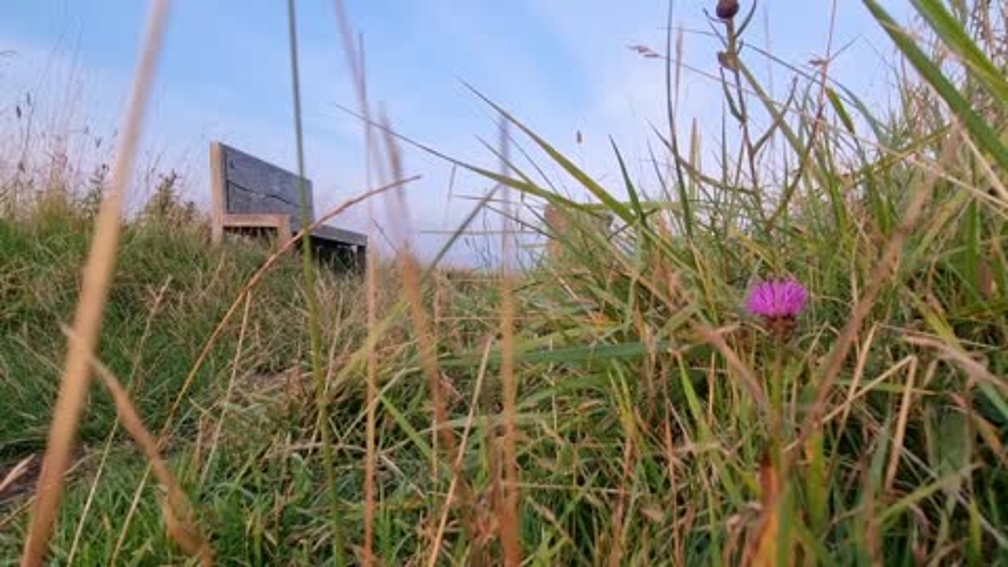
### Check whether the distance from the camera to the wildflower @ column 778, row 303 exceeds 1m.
No

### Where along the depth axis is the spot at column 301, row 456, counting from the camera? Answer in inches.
Roughly 38.1in

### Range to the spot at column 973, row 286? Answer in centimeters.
Roughly 82.3cm

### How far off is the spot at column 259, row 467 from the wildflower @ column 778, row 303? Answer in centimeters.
Roughly 39.3cm

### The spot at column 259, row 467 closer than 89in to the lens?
Yes

